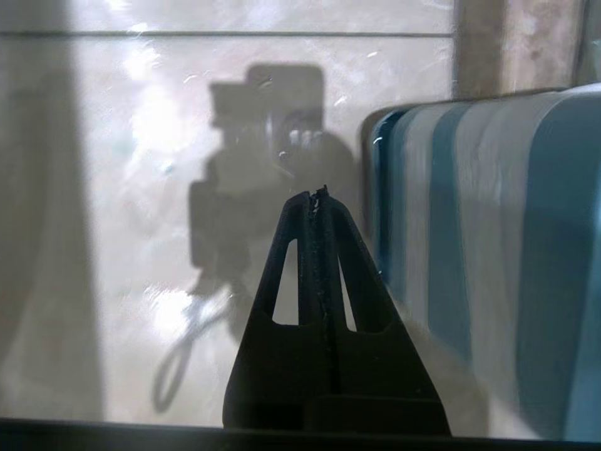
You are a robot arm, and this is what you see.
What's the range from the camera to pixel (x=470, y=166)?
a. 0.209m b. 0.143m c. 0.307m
b.

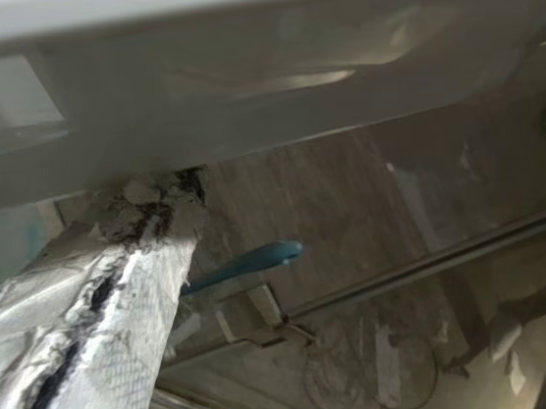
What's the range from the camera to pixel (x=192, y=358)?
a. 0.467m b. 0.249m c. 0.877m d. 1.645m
c.

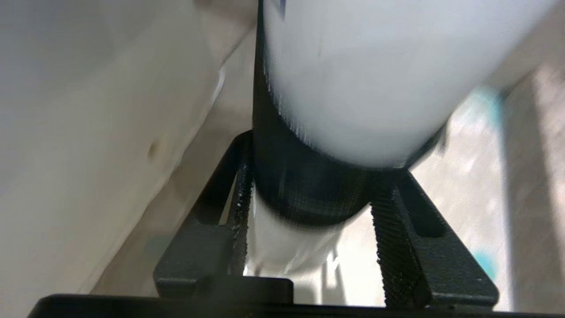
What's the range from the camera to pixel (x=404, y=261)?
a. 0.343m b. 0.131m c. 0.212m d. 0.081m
d.

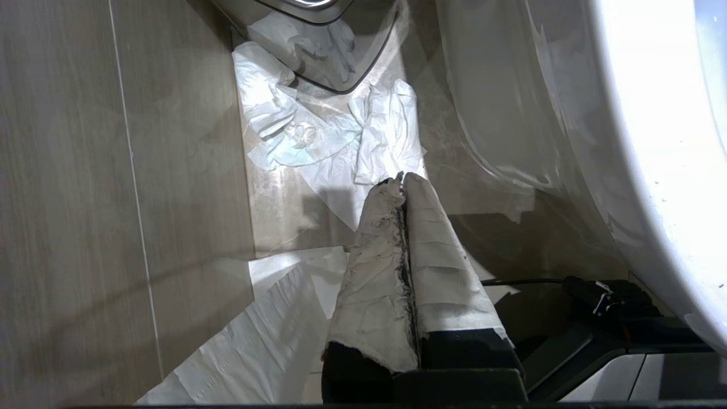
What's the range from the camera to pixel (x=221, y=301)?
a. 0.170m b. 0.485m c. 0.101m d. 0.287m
b.

